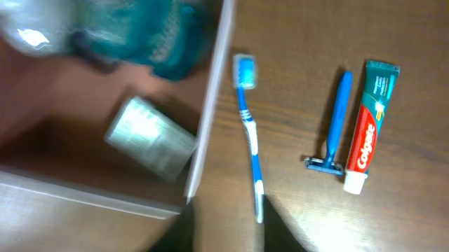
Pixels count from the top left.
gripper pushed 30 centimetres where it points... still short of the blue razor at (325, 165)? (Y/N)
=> N.
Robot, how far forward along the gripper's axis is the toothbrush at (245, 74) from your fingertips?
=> About 185 millimetres.
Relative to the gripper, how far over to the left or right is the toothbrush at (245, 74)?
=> Right 25 millimetres.
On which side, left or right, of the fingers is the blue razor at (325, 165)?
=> Right.
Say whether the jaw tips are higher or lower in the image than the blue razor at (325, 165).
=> Lower.
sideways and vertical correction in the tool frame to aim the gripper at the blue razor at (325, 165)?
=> Right 115 millimetres / down 76 millimetres.
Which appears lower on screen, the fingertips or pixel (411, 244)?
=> Pixel (411, 244).
